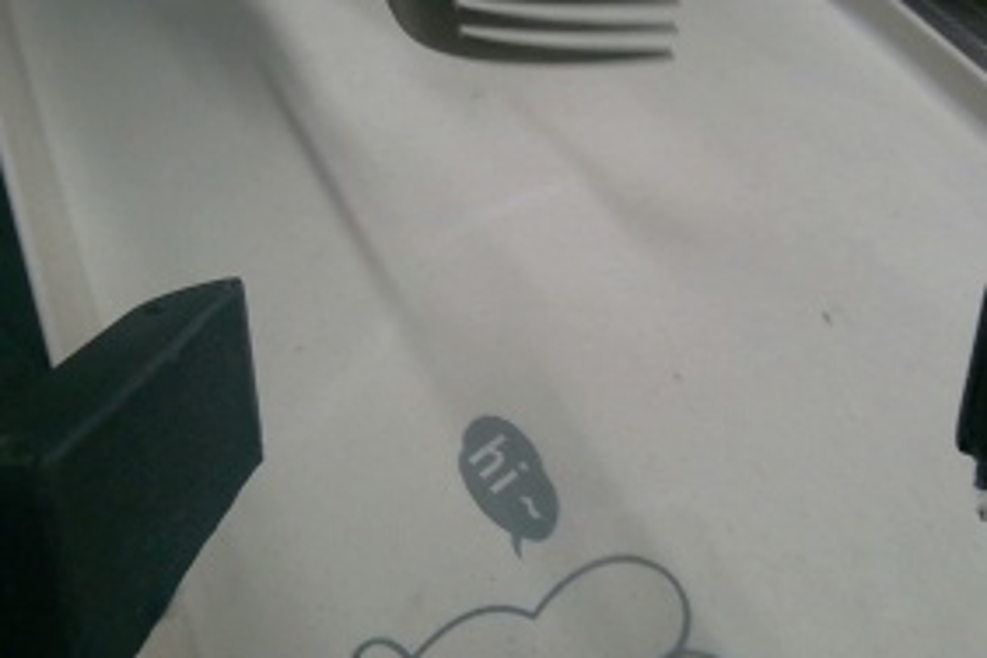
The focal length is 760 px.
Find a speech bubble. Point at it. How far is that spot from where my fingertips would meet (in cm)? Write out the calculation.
Where the fingertips would meet: pixel (597, 309), depth ~ 11.2 cm
Speech bubble: pixel (498, 463), depth ~ 18.2 cm
Forward = object depth - fingertip depth = 18.2 - 11.2 = 7.0 cm
Right of the fingertips ~ -1.8 cm
Down from the fingertips ~ 4.1 cm
Straight-line distance = sqrt(forward**2 + right**2 + down**2) = sqrt(7.0**2 + (-1.8)**2 + 4.1**2) = 8.3 cm
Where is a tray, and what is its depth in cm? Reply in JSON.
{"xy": [617, 274], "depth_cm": 20.8}
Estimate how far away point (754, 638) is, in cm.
16.2
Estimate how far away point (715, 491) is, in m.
0.178
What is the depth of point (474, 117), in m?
0.237
